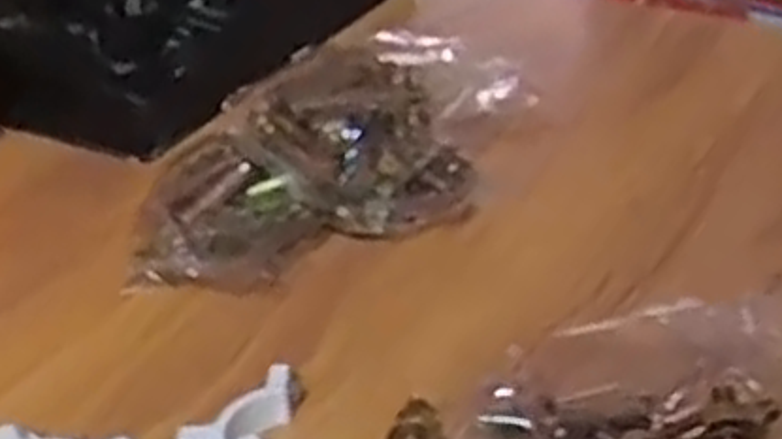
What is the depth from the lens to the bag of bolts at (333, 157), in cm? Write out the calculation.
Edge pixels: (135, 236), (534, 102)
Physical size parallel to the image plane ≈ 21.5 cm
Size in the image = √((534 - 135)² + (236 - 102)²) = 421 px
Focal length ≈ 1310 px
Depth = focal length · physical size / size in the image = 1310 · 21.5 / 421 = 66.9 cm
